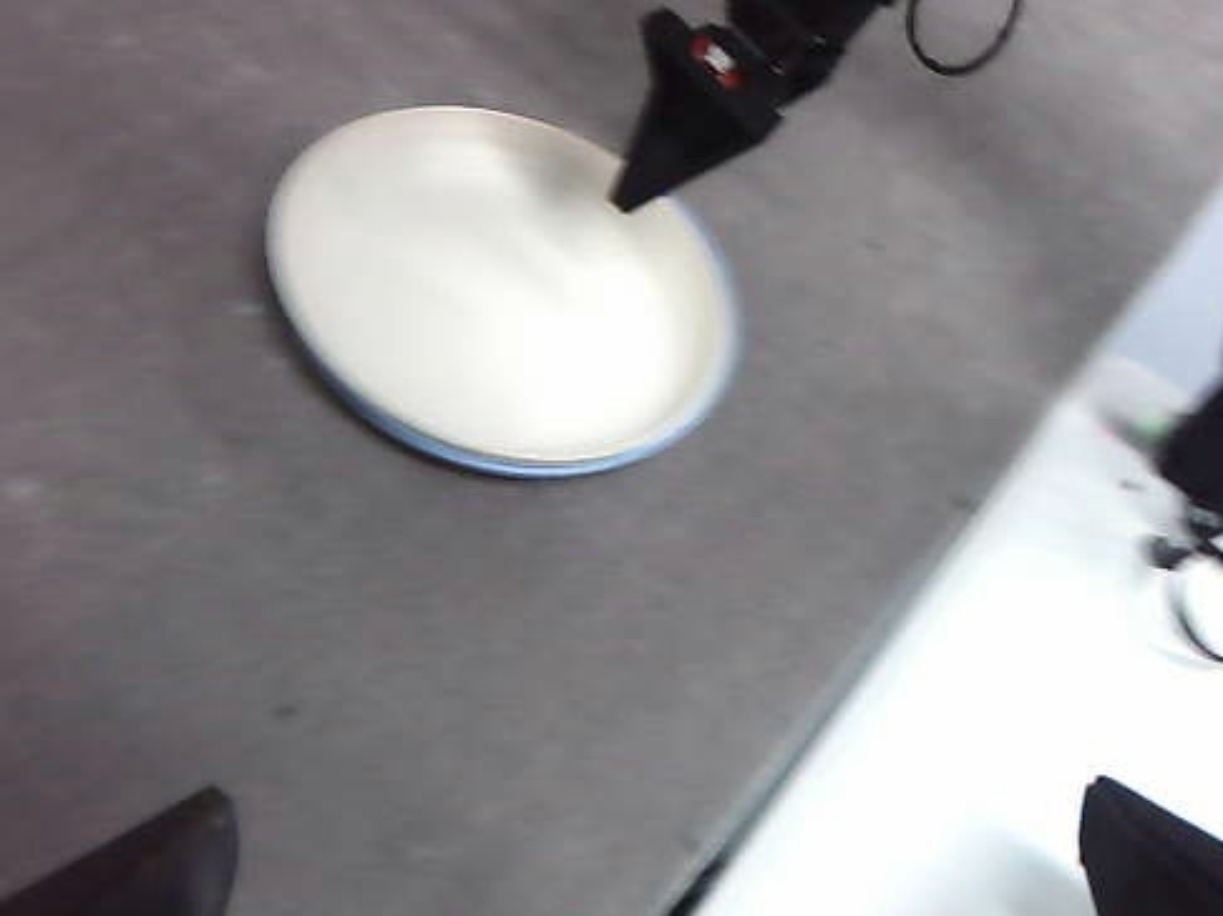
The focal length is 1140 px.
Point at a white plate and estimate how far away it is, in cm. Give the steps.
Location: (499, 288)
Endpoints: (303, 156), (690, 428)
Size in pixels = √((690 − 303)² + (428 − 156)²) = 473 px
Physical size ≈ 21.7 cm
Depth = focal length × physical size ÷ size in pixels = 1140 × 21.7 ÷ 473 = 52.3 cm
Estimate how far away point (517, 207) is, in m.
0.56
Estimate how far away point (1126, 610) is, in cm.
53.4
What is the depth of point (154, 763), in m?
0.41
